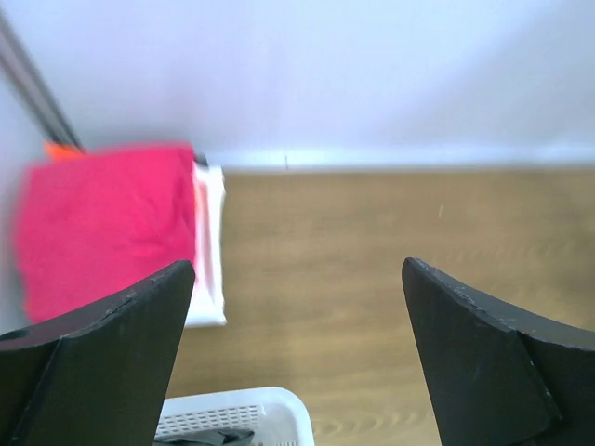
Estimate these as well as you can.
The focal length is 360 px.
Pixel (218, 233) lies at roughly 50cm from the camera.
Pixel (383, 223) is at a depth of 60cm.
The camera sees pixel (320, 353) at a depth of 48cm.
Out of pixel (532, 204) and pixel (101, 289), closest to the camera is pixel (101, 289).
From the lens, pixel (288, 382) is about 46cm away.
